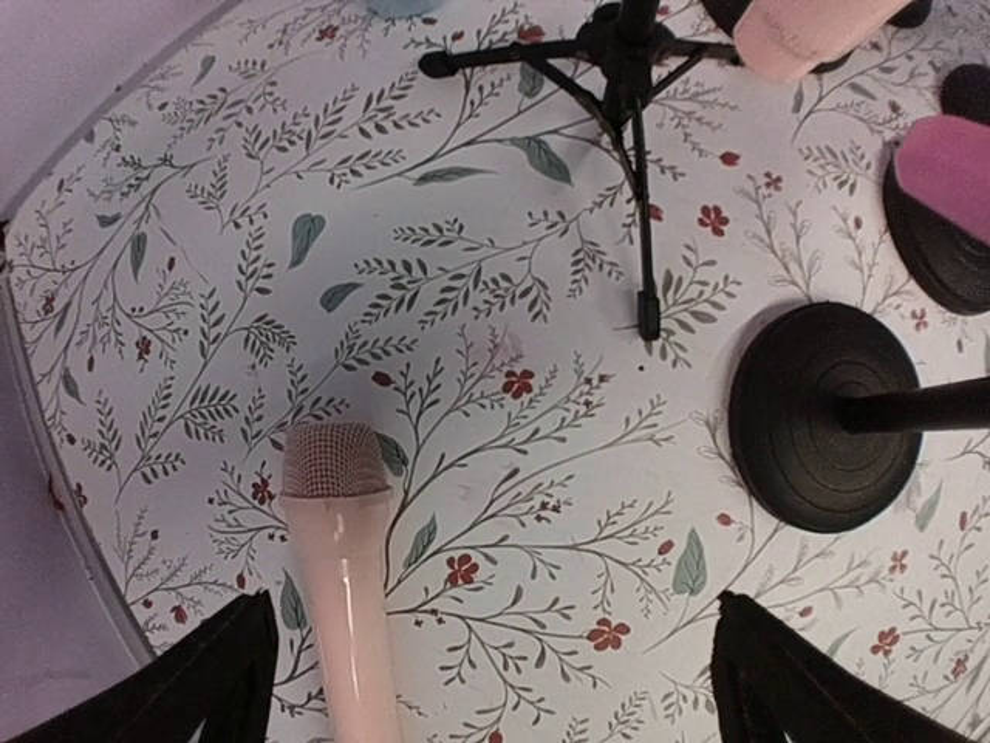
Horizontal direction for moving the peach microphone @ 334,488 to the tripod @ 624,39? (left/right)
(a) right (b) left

a

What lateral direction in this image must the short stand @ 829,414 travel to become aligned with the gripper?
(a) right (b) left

b

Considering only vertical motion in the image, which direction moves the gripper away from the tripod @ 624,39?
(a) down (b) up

a

